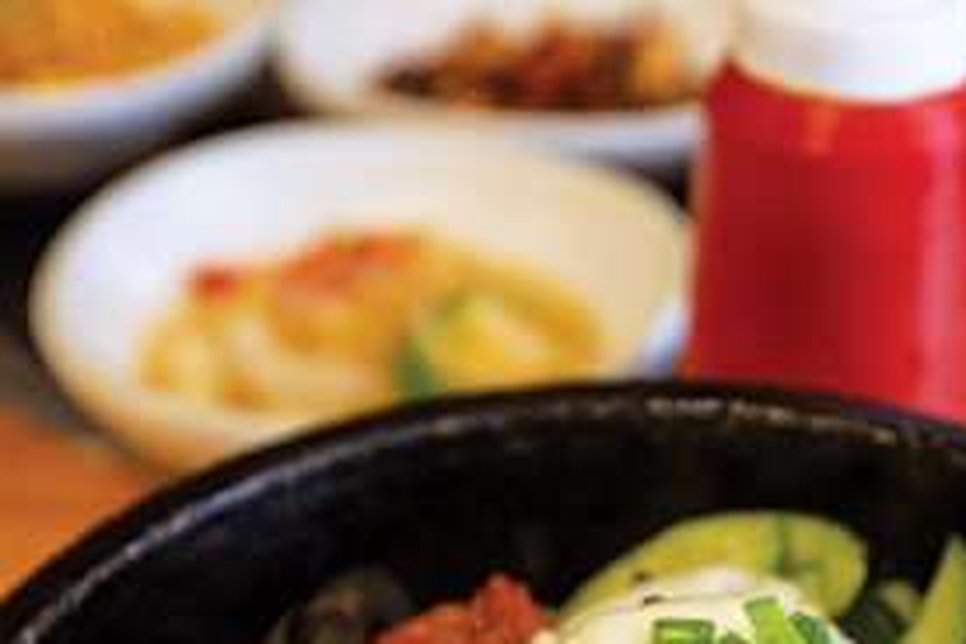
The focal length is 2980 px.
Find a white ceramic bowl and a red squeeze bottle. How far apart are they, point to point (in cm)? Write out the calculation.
White ceramic bowl: at (316, 201), depth ≈ 61.3 cm
Red squeeze bottle: at (852, 148), depth ≈ 44.1 cm
Difference across the image ≈ 9.9 cm
Depth difference = 61.3 - 44.1 = 17.2 cm
Total distance = √(difference across the image² + depth difference²) = √(9.9² + 17.2²) = 19.8 cm
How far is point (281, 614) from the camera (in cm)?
42.1
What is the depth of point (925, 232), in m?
0.452
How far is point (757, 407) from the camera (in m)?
0.417
